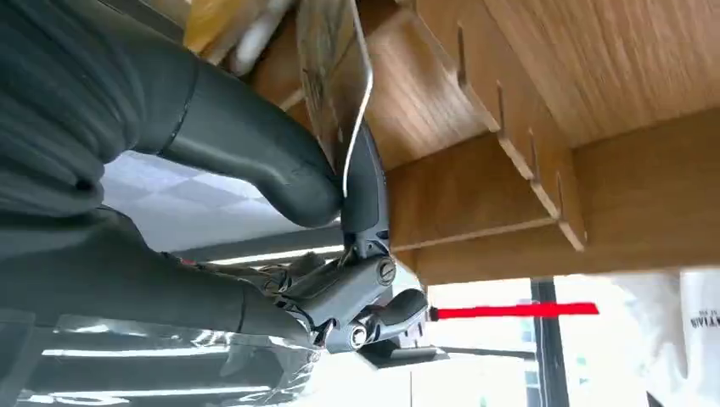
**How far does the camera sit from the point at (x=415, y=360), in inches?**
48 in.

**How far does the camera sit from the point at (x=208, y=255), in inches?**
187 in.

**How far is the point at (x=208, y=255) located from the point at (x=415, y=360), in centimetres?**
413 cm.

